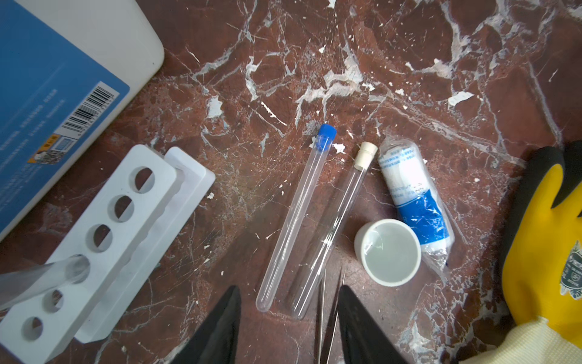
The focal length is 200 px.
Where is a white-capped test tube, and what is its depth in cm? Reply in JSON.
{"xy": [333, 227], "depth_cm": 18.9}
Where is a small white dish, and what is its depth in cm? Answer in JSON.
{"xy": [389, 252], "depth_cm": 16.6}
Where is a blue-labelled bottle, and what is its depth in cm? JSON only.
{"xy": [412, 195], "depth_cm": 16.5}
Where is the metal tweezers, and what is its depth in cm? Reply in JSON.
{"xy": [321, 315], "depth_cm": 18.0}
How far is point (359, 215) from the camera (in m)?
0.19
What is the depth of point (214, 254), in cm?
18.2
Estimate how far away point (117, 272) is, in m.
0.14
